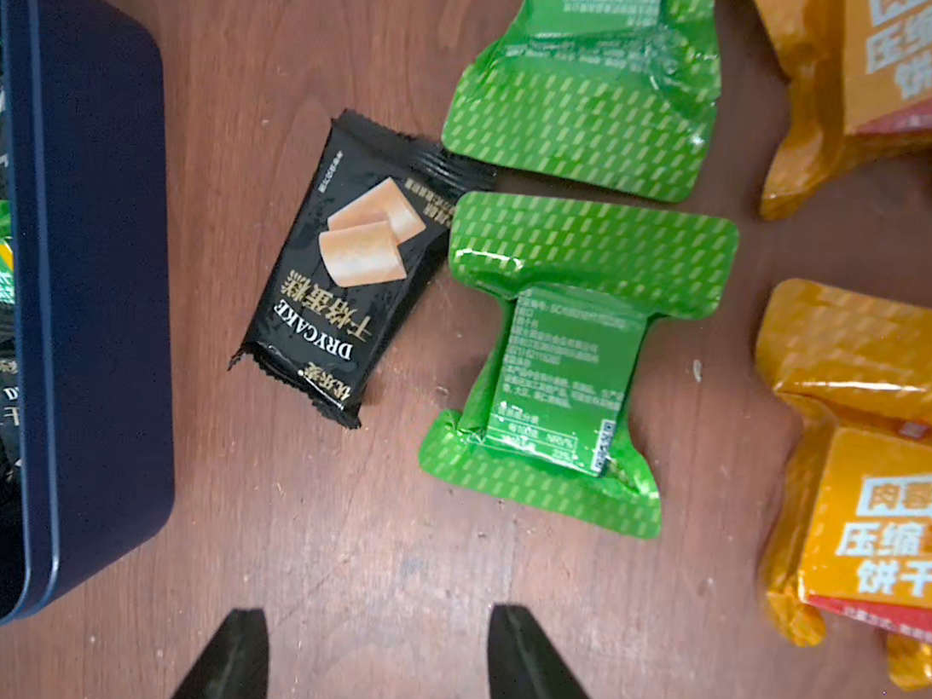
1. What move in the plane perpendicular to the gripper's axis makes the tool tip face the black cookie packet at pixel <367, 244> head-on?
Left 0.8 cm, up 3.1 cm
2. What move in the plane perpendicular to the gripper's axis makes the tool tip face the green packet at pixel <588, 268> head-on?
Right 5.1 cm, up 3.2 cm
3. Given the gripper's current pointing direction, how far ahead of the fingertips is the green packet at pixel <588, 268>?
7.9 cm
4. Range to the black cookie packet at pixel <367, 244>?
17.0 cm
